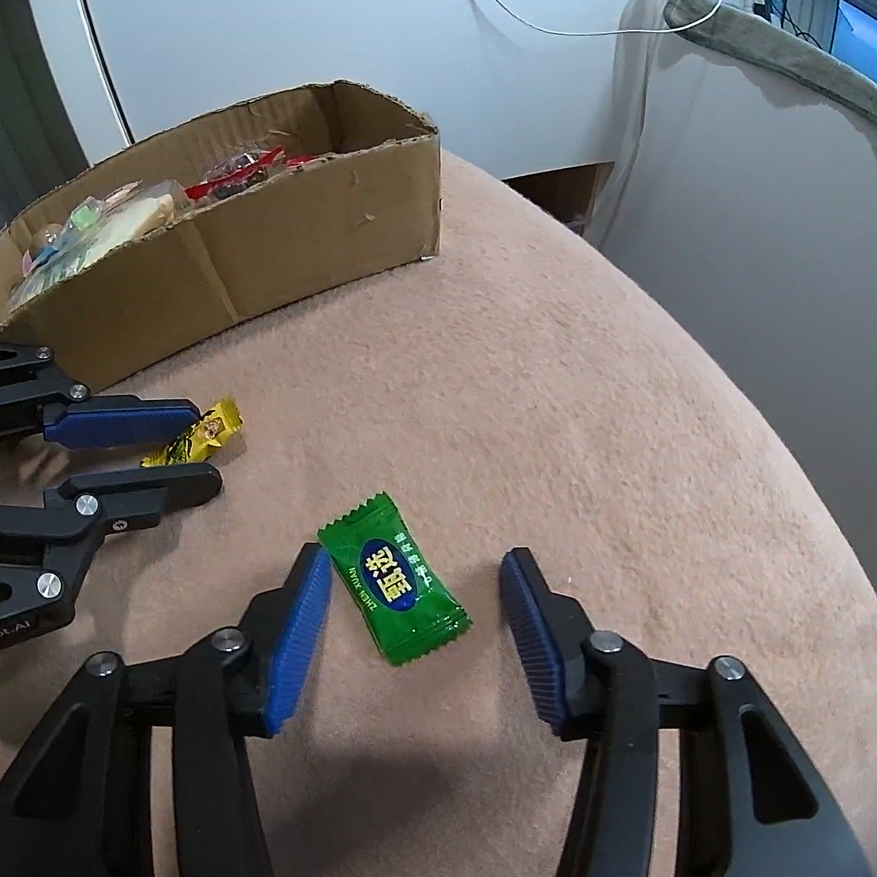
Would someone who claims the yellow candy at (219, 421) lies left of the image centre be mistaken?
no
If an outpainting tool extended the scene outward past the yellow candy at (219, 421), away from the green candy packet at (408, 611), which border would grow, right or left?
left
